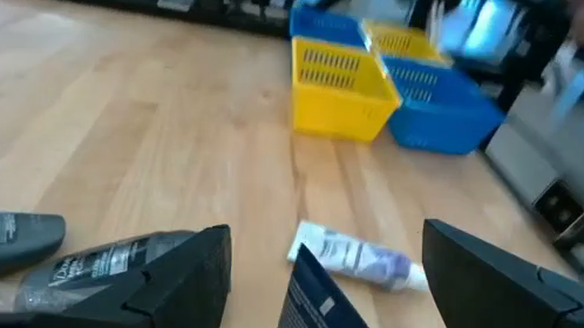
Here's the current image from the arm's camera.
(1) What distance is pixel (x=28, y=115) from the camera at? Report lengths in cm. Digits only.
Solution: 34.4
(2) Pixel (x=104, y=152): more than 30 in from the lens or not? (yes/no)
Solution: no
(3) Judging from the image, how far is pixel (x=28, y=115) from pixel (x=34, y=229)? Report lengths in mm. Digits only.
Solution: 173
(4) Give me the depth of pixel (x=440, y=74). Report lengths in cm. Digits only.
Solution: 52.2
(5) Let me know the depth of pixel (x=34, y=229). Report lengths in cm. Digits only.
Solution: 22.1
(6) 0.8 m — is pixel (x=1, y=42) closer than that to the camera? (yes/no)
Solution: yes
